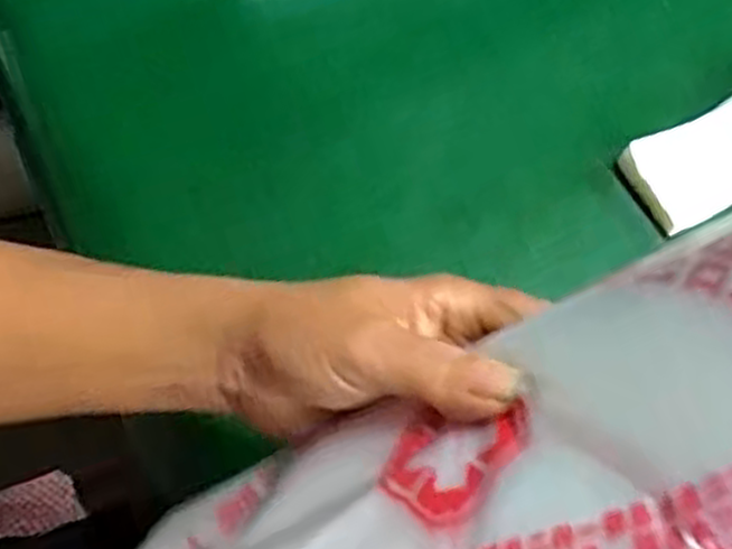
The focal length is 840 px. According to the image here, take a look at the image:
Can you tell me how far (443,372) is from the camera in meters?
0.260

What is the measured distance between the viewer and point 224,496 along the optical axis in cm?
33.2

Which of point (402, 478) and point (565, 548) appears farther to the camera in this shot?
point (402, 478)

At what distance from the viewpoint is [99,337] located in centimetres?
31.8

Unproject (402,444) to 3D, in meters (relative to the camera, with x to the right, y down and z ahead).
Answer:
(0.012, 0.053, 0.274)

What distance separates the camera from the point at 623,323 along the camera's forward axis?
9.19 inches

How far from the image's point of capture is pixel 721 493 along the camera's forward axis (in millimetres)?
192

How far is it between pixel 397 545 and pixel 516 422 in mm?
48

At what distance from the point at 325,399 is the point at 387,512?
4.5 cm

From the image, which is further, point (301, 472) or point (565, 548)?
point (301, 472)

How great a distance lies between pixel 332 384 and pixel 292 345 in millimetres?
19

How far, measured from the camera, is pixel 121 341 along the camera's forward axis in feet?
1.042

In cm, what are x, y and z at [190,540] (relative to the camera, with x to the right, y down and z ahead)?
(-6.2, 9.4, 31.9)

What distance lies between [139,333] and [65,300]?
1.22 inches

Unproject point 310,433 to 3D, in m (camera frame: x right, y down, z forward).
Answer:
(-0.019, 0.056, 0.314)

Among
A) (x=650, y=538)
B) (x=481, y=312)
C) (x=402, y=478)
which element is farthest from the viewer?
(x=481, y=312)

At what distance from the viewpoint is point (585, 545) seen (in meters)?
0.211

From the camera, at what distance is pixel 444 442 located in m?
0.264

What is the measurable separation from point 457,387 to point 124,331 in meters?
0.131

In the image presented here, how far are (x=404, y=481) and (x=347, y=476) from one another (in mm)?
28

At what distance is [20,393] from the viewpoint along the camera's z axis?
33.0 cm

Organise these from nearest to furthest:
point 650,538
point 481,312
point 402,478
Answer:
point 650,538
point 402,478
point 481,312

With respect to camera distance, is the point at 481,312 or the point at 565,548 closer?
the point at 565,548
